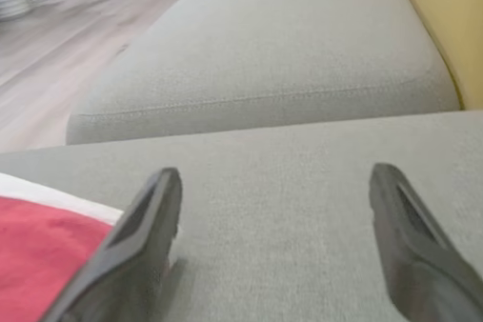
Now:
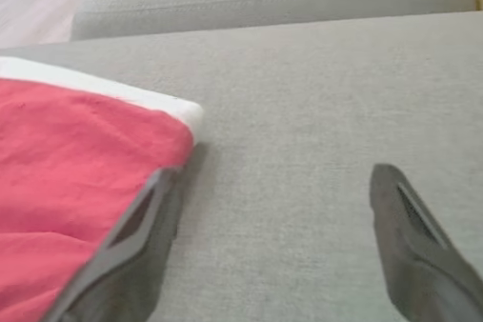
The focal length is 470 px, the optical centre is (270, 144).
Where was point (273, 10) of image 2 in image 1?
[261, 111]
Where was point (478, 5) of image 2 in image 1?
[460, 101]
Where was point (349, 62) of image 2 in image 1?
[326, 171]
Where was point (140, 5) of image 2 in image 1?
[133, 107]
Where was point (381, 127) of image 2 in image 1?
[355, 243]
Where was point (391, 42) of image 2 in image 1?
[368, 149]
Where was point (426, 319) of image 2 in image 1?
on the gripper
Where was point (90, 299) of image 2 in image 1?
on the gripper
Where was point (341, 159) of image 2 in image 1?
[314, 280]
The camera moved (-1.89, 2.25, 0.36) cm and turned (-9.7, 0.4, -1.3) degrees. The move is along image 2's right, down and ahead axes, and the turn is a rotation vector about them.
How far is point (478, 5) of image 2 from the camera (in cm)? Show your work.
Same point in image 1: (460, 101)
Lens distortion: small
Corrected for the turn = (460, 101) rotated by (9.7, -0.4, 1.3) degrees = (464, 23)
Shift in y = 23 - 5 = 18 px
Pixels from centre = 23 - 144 = -121 px
Depth = (focal length · move down - pixels from centre · move ahead) / shift = (470 · 2.25 - (-121) · 0.36) / 18 = (1057.5 - (-43.56)) / 18 = 1101.06 / 18 = 61.2 cm
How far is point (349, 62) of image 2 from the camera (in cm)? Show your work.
Same point in image 1: (326, 171)
Lens distortion: small
Corrected for the turn = (326, 171) rotated by (9.7, -0.4, 1.3) degrees = (323, 92)
Shift in y = 92 - 62 = 30 px
Pixels from centre = 92 - 144 = -52 px
Depth = (focal length · move down - pixels from centre · move ahead) / shift = (470 · 2.25 - (-52) · 0.36) / 30 = (1057.5 - (-18.72)) / 30 = 1076.22 / 30 = 35.9 cm
